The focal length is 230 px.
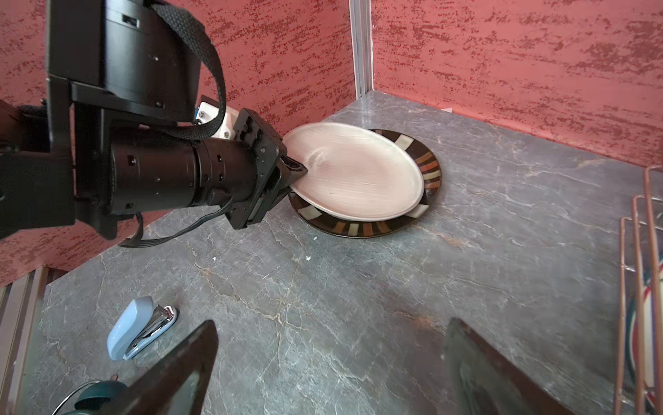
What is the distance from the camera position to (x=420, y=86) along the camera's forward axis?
520mm

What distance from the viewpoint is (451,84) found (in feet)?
1.522

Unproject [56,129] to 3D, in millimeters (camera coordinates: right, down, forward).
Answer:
(-131, -33, 112)

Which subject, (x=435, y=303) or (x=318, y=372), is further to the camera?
(x=435, y=303)

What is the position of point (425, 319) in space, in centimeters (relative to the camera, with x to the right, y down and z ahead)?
(9.6, 10.8, 22.9)

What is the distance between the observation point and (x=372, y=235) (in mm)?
274

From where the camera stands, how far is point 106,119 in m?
0.129

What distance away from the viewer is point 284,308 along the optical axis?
0.856ft

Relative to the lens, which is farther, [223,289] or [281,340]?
[223,289]

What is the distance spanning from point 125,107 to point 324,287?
0.742 ft

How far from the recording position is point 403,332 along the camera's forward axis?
0.735 ft

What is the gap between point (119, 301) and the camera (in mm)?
305

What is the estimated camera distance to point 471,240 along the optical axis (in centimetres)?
27.6

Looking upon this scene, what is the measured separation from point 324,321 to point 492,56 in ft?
1.520

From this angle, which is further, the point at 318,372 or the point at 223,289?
the point at 223,289

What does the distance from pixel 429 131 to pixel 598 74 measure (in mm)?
213

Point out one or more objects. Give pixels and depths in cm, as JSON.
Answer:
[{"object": "pale plate", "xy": [355, 172], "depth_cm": 35.1}, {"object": "larger dark-rimmed plate", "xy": [428, 168], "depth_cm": 33.7}]

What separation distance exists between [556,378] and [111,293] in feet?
1.622
